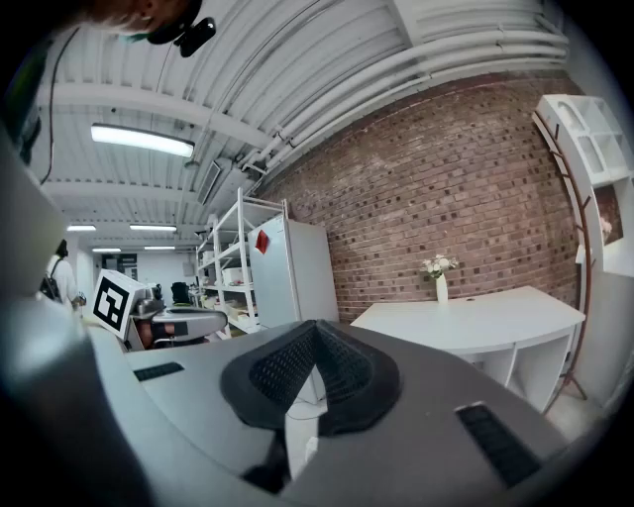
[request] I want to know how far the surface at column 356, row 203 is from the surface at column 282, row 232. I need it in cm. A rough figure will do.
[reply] 73 cm
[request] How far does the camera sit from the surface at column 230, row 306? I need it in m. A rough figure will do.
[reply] 1.72 m
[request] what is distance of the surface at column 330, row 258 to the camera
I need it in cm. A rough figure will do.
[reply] 150 cm
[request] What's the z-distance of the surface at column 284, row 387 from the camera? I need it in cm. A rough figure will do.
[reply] 6 cm
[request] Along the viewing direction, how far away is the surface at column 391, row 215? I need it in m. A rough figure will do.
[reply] 1.13 m
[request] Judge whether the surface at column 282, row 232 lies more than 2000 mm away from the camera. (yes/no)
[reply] no
